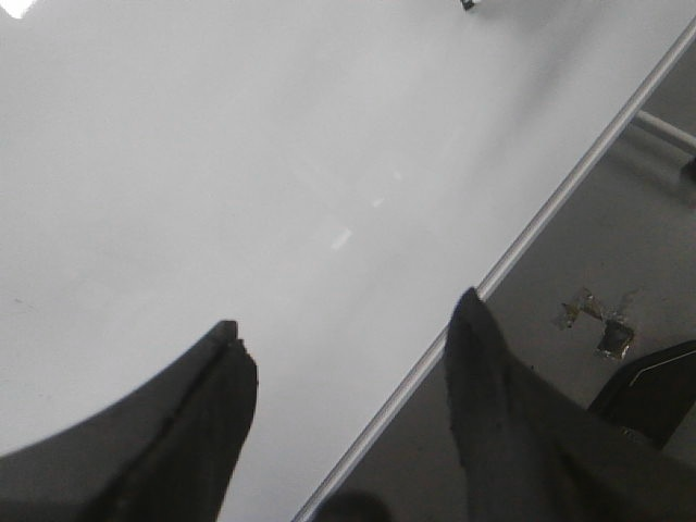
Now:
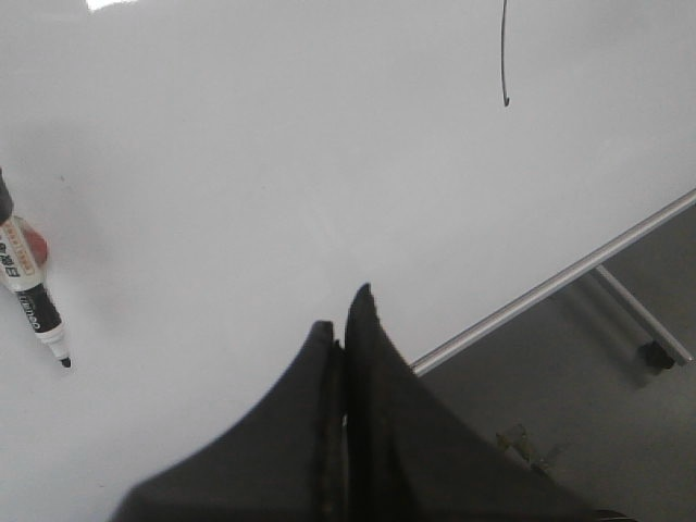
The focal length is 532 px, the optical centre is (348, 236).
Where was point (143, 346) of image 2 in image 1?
hidden
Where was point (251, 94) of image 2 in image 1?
[176, 125]
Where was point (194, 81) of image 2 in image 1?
[106, 140]
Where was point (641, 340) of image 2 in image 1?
[682, 162]
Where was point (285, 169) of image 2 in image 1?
[248, 185]
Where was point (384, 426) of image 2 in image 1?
on the gripper
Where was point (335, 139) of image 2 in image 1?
[289, 131]
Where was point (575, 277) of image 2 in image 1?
[599, 156]
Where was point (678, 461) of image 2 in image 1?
out of view
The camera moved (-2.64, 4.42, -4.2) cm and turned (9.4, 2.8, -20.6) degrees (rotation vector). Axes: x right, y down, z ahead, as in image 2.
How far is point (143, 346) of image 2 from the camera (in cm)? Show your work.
In image 1: hidden, so can't triangulate
Estimated depth ≈ 35.3 cm
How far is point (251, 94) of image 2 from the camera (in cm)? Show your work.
In image 1: (176, 125)
Lens distortion: small
With the camera's turn undone = (176, 125) rotated by (-9.4, -2.8, 20.6) degrees = (187, 154)
Disparity in x = 187 − 251 = -64 px
Pixels from centre = 187 − 348 = -161 px
Depth = (focal length × move right − pixels from centre × move ahead) ÷ disparity = (532 × (-2.64) − (-161) × (-4.2)) ÷ (-64) = (-1404.48 − 676.2) ÷ (-64) = -2080.68 ÷ (-64) = 32.5 cm
